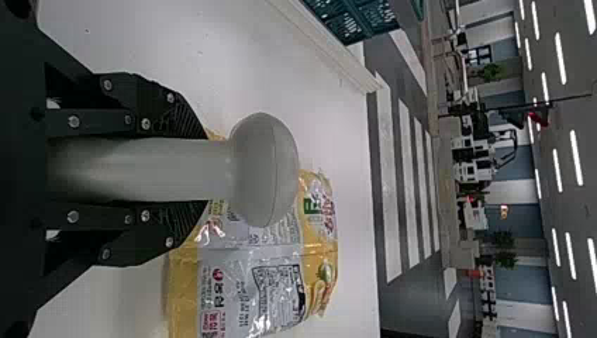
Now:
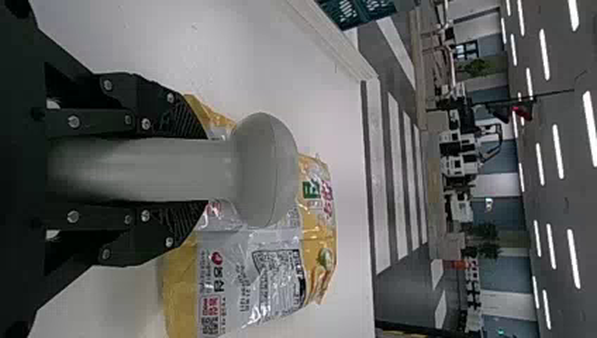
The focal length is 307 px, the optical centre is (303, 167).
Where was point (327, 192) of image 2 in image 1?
[328, 207]
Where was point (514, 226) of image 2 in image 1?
[531, 233]
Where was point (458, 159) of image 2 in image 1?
[471, 166]
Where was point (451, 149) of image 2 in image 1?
[464, 156]
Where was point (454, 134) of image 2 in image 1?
[466, 140]
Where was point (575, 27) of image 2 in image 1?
[591, 31]
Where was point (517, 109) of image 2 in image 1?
[532, 114]
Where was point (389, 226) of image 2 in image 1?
[400, 231]
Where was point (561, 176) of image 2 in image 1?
[579, 183]
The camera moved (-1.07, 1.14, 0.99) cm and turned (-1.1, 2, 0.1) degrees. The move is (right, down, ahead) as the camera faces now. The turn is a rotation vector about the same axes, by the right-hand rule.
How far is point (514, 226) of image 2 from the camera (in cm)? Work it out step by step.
Same point in image 1: (531, 233)
Lens distortion: small
With the camera's turn undone = (531, 233) rotated by (1.1, -2, -0.1) degrees = (514, 225)
Parallax in y = 225 - 226 = -1 px, too small to triangulate
Estimated depth ~ 1239.2 cm
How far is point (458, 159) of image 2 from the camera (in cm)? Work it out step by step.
Same point in image 1: (471, 166)
Lens distortion: small
With the camera's turn undone = (471, 166) rotated by (1.1, -2, -0.1) degrees = (457, 160)
Parallax in x = 457 - 458 = -1 px, too small to triangulate
Estimated depth ~ 836.9 cm
